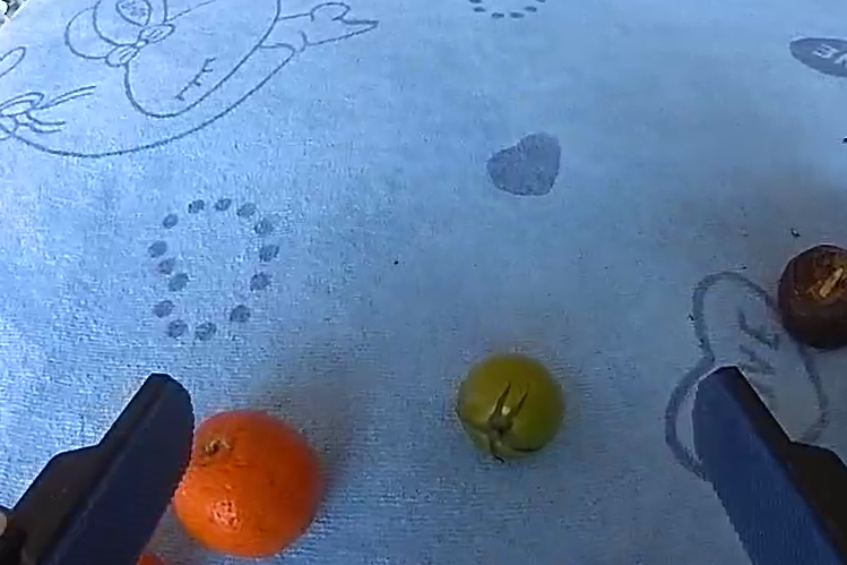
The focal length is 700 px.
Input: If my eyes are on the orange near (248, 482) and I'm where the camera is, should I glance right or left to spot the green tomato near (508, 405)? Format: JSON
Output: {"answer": "right"}
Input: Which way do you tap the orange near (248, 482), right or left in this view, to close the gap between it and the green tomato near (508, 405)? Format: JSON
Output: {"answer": "right"}
